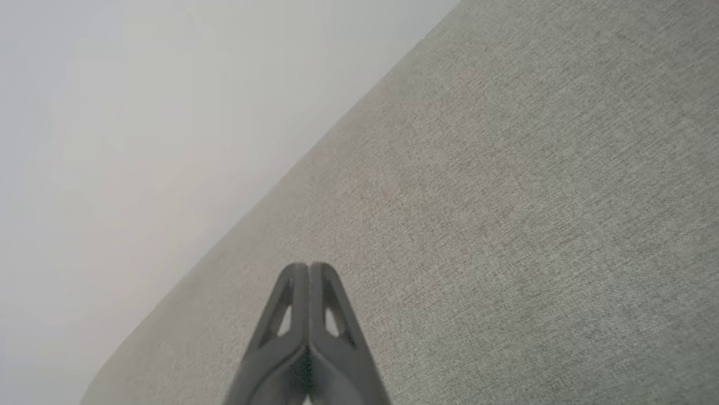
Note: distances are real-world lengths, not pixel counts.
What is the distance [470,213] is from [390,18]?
0.331 meters

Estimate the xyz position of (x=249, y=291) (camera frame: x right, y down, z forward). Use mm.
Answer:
(-86, 70, 356)

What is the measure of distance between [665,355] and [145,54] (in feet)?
1.608

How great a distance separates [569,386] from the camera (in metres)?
0.162

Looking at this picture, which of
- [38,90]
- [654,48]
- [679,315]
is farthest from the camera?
[38,90]

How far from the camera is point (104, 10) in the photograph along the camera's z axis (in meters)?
0.436

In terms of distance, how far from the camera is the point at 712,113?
17.4 cm

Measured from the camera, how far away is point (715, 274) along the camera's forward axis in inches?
5.85

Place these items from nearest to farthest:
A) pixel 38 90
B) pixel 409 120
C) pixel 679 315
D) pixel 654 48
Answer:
pixel 679 315 < pixel 654 48 < pixel 409 120 < pixel 38 90

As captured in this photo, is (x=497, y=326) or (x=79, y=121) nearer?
(x=497, y=326)

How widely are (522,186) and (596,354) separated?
0.081m

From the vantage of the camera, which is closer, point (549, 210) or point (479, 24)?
point (549, 210)

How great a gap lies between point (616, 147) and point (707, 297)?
69 millimetres

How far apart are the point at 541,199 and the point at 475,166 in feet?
0.150

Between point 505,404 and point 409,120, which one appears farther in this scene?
point 409,120

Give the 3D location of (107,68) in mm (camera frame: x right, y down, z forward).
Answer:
(-268, -143, 464)

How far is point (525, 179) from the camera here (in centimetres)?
21.8

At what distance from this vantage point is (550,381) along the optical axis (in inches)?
6.56

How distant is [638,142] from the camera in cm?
18.9

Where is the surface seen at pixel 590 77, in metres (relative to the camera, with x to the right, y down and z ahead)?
(0.105, -0.057, 0.224)

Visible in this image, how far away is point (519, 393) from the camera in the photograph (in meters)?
0.172

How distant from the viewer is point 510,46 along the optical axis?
0.925ft
